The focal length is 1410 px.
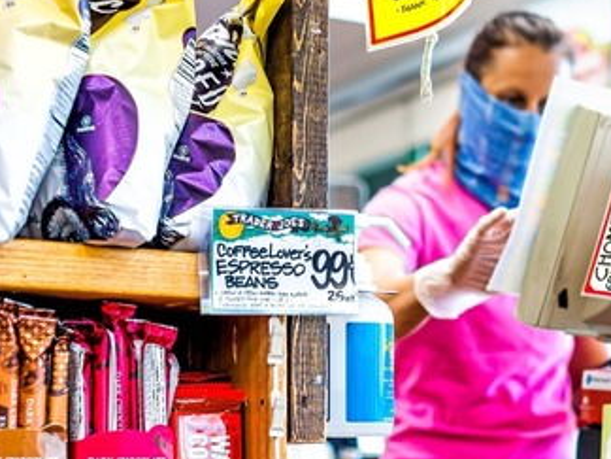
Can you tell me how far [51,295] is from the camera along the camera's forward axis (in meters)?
1.72

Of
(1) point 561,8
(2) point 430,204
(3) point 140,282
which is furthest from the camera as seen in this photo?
(1) point 561,8

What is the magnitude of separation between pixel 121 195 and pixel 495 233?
100cm

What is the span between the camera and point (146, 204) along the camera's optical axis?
1608 millimetres

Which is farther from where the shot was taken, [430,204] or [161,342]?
[430,204]

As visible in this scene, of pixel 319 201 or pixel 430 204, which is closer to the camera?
pixel 319 201

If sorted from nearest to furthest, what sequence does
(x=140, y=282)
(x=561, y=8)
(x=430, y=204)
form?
(x=140, y=282) → (x=430, y=204) → (x=561, y=8)

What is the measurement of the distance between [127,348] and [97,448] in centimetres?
13

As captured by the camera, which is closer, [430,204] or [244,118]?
[244,118]

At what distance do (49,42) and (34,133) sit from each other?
0.34 feet

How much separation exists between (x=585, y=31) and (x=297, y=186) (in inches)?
233

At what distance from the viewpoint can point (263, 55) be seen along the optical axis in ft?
5.97

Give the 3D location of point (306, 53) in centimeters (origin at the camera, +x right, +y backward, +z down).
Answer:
(0, -178, -22)

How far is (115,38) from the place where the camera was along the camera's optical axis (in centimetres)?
167

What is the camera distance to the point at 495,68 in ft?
10.8

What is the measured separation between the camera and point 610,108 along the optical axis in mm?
2341

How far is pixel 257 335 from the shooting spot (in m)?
1.73

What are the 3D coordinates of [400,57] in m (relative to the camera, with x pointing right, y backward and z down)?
(0.58, -8.70, -1.05)

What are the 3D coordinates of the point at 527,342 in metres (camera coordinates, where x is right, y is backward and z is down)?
(0.50, -3.18, 0.26)

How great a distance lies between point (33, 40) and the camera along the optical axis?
1551mm

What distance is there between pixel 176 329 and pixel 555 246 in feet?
2.65

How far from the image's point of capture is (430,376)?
3155 millimetres

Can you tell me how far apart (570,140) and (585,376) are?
0.45 meters
